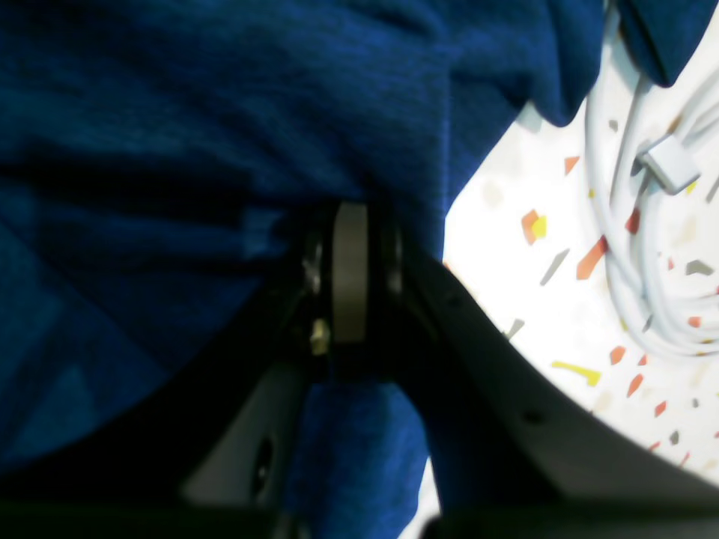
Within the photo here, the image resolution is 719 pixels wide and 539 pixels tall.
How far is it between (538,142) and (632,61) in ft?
0.14

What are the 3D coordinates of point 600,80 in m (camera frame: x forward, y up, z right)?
(0.132, 0.061, 0.078)

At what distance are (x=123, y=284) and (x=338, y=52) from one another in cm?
7.1

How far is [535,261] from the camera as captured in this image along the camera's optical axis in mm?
145

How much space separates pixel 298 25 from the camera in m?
0.09

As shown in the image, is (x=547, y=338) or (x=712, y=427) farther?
(x=712, y=427)

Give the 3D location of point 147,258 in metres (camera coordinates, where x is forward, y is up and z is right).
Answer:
(0.092, 0.002, -0.048)

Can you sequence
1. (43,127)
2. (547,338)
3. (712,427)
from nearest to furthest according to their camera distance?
(43,127) < (547,338) < (712,427)

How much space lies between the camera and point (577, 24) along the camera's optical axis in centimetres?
11.5

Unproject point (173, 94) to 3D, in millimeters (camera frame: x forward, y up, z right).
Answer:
(84, 36, -38)

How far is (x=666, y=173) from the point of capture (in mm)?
140

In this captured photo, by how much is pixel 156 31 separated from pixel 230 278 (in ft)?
0.18

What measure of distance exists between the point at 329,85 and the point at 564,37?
7.5cm

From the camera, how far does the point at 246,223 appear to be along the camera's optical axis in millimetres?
99

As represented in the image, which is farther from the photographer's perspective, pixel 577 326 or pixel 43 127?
pixel 577 326

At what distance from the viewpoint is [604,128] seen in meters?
0.14

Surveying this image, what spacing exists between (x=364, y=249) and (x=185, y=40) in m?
0.06

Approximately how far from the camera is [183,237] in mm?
94

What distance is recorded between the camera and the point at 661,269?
0.554 ft

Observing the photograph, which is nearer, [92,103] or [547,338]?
[92,103]

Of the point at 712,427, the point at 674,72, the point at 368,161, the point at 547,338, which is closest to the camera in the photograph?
the point at 368,161

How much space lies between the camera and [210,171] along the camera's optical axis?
0.300 feet
